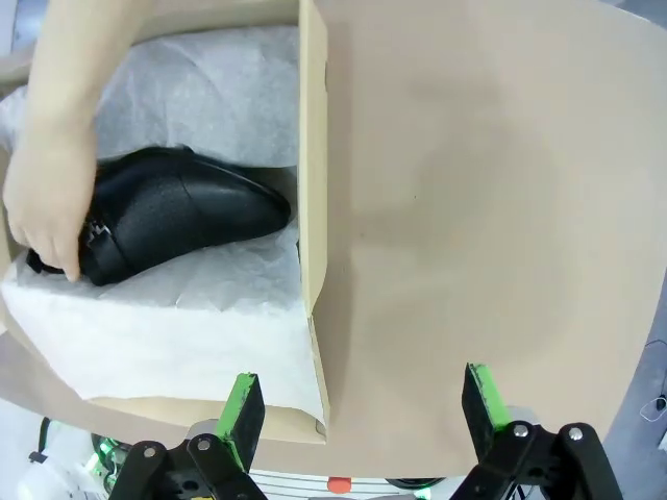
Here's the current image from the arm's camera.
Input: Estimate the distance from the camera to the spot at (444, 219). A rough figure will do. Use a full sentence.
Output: The camera sees the spot at (444, 219) at a depth of 343 mm.
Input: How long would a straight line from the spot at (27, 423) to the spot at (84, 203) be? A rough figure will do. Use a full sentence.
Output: The distance of the spot at (27, 423) from the spot at (84, 203) is about 831 mm.
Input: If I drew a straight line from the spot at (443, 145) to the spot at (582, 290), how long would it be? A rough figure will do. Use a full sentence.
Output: distance from the spot at (443, 145) to the spot at (582, 290) is roughly 222 mm
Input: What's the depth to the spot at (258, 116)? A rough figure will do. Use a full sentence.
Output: Seen from the camera, the spot at (258, 116) lies at a depth of 255 mm.
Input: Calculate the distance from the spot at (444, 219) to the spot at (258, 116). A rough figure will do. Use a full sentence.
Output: distance from the spot at (444, 219) to the spot at (258, 116) is roughly 192 mm
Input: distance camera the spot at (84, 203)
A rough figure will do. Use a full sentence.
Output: From where the picture was taken, the spot at (84, 203) is about 223 mm away.
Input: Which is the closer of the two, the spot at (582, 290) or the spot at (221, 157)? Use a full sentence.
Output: In the comparison between the spot at (582, 290) and the spot at (221, 157), the closer to the camera is the spot at (221, 157).
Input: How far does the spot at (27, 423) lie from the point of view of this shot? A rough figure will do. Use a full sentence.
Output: In camera coordinates, the spot at (27, 423) has a depth of 636 mm.
